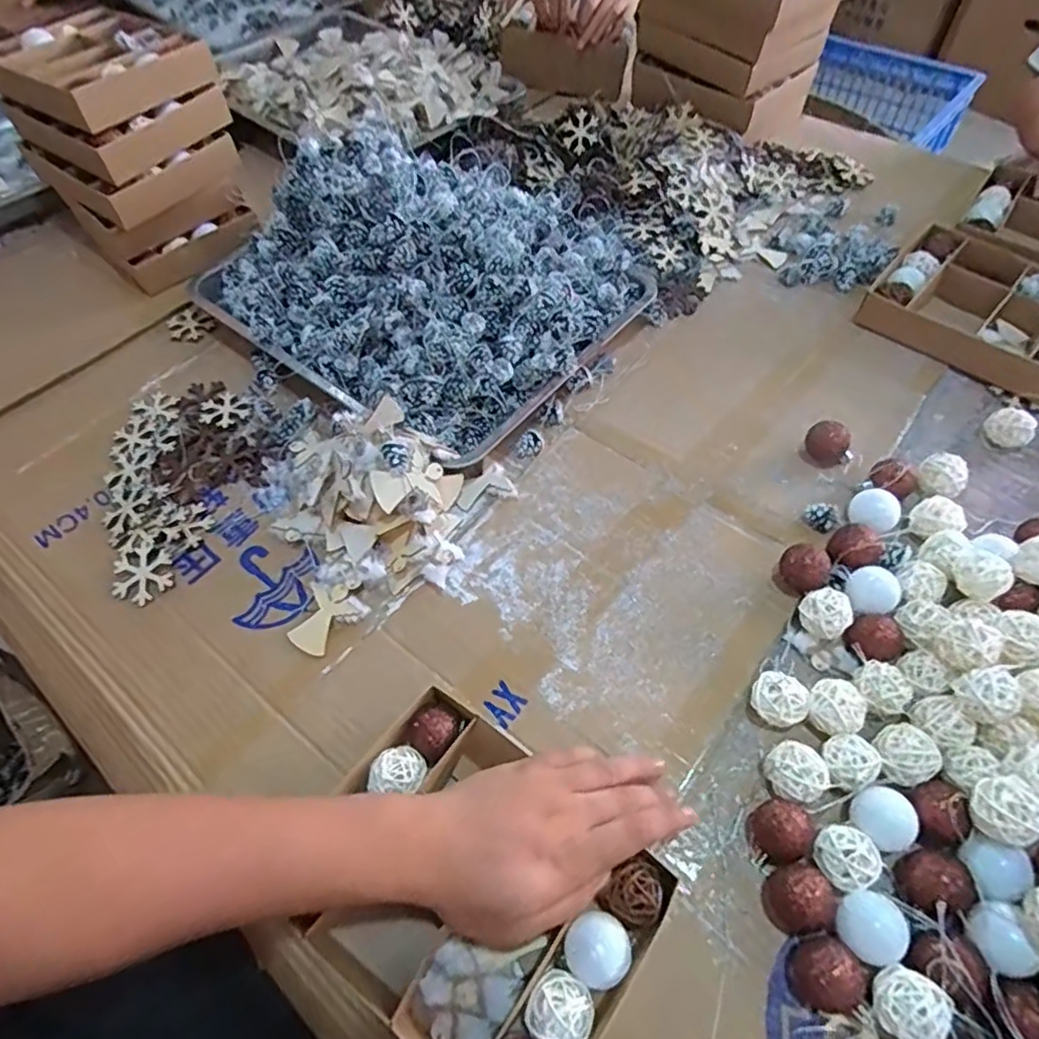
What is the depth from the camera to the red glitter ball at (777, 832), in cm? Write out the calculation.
Edge pixels: (745, 830), (817, 830)
True span across the line of sight ~ 4.8 cm
Span in pixels = 817 - 745 = 72 px
Focal length ~ 640 px
Distance = focal length * true span / span in pixels = 640 * 4.8 / 72 = 42.7 cm
